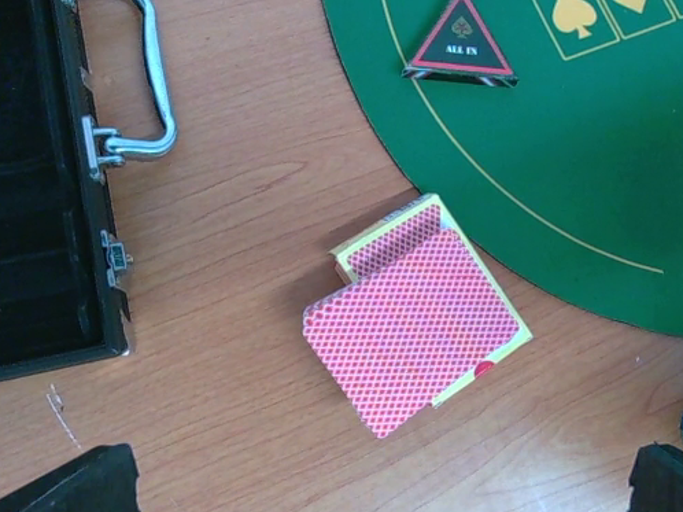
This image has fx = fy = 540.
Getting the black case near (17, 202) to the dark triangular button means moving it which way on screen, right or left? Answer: right
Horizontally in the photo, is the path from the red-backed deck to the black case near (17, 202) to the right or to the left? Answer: left
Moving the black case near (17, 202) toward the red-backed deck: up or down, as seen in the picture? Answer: down
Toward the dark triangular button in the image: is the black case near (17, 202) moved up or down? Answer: up
